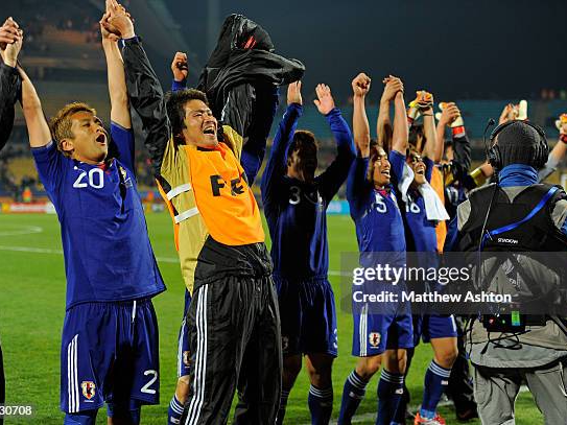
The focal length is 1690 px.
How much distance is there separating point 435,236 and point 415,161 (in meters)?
0.62

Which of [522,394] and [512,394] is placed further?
[522,394]

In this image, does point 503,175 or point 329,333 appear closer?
point 503,175

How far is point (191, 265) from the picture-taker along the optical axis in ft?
29.1

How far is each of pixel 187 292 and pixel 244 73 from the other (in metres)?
1.70

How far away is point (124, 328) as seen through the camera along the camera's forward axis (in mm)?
8515

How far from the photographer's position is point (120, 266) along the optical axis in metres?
8.62

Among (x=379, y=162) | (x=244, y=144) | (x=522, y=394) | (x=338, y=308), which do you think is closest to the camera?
(x=244, y=144)

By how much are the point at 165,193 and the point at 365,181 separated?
3.70 meters

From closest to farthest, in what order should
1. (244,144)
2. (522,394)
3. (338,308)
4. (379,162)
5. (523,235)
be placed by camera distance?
1. (523,235)
2. (244,144)
3. (379,162)
4. (522,394)
5. (338,308)

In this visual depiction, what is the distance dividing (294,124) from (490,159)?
3.25m

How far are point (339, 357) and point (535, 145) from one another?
10.5 meters

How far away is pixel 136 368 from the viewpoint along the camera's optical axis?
8539 mm

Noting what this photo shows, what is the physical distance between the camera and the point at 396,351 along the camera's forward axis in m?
12.0

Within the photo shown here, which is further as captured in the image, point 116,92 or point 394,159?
point 394,159

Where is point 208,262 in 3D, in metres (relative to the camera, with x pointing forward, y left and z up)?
(8.05, 0.36, -0.24)

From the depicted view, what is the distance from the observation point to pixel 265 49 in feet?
31.3

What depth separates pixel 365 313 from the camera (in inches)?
458

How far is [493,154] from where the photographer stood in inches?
320

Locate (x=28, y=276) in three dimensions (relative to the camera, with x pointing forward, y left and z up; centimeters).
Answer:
(3120, 471, -118)

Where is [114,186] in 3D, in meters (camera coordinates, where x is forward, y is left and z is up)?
(8.83, 0.88, 0.14)

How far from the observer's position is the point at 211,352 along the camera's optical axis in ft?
25.4

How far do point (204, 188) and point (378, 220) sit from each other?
4.04m
